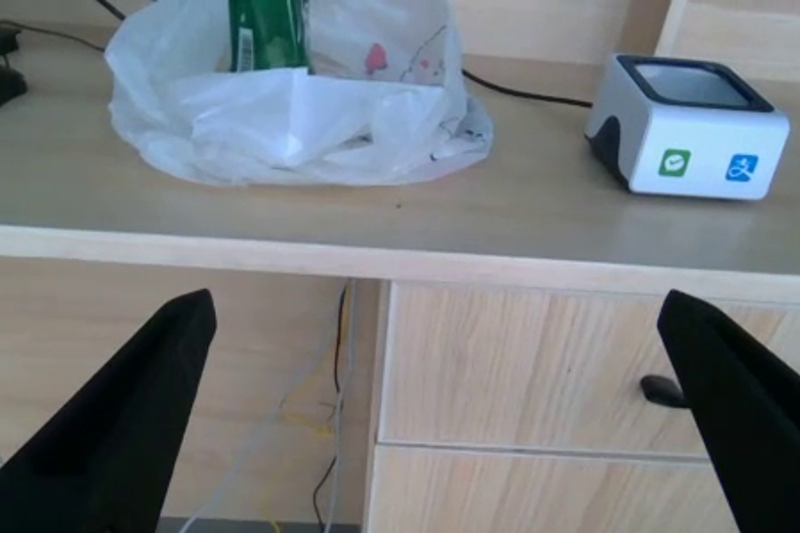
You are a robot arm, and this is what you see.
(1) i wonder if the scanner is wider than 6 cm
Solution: Yes.
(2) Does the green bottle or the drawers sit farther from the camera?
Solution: For the green bottle versus the drawers, the deeper object is the green bottle.
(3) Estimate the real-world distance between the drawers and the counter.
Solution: From the drawers to the counter it is 23.7 cm.
